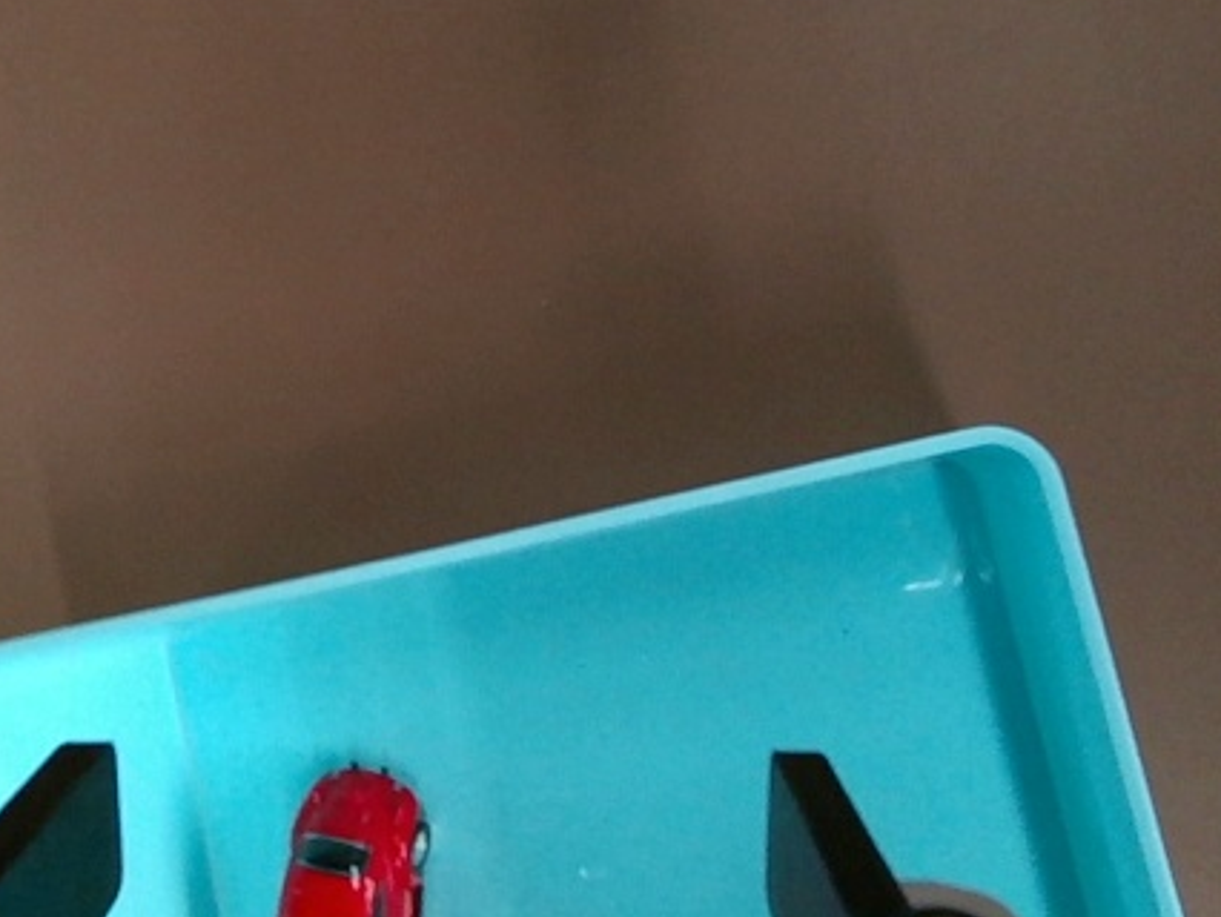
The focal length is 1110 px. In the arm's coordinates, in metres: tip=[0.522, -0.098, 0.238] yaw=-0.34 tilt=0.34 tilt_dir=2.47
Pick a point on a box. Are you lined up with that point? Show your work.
Box: at (1093, 683)
Spot straight below the gripper: (687, 552)
Offset right in the image ≈ 0.106 m
Offset up in the image ≈ -0.015 m
Image right, in the arm's axes = (cos(yaw), sin(yaw)) = (cos(-0.34), sin(-0.34)) = (0.943, -0.333)
Image up, in the arm's axes = (-sin(yaw), cos(yaw)) = (0.333, 0.943)
Move = offset right · image right + offset up · image up = 0.106 · (0.943, -0.333) + (-0.015) · (0.333, 0.943) = (0.095, -0.049) m
Target = tip + move = (0.522, -0.098) + (0.095, -0.049) = (0.617, -0.147) m
Distance to move = √(0.095² + (-0.049)²) = 0.107 m
Lined up (within 0.02 m)? 0.107 ≥ 0.02, so no
